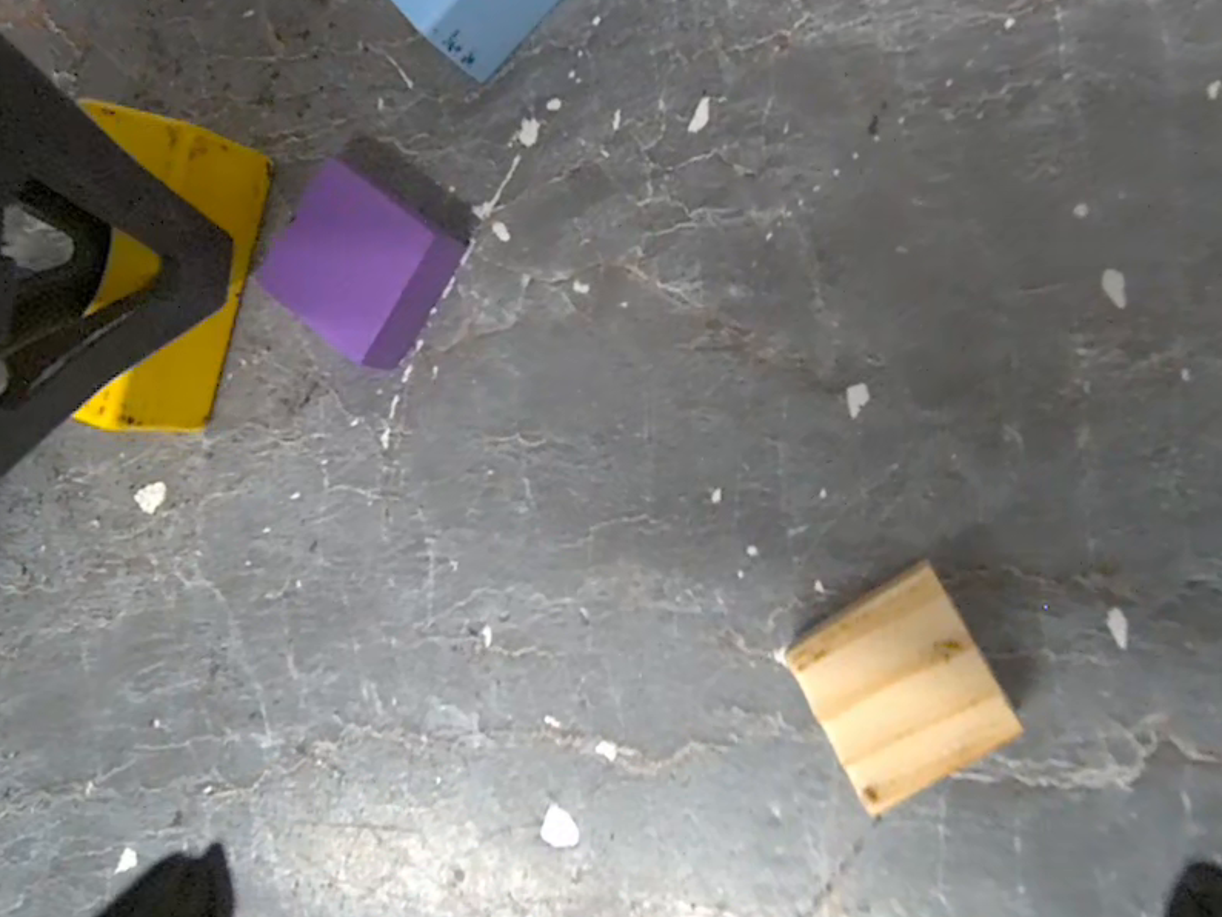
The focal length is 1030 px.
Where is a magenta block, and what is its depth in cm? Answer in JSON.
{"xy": [360, 266], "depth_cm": 20.5}
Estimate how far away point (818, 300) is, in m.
0.200
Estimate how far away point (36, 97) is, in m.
0.144
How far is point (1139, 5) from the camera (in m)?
0.192
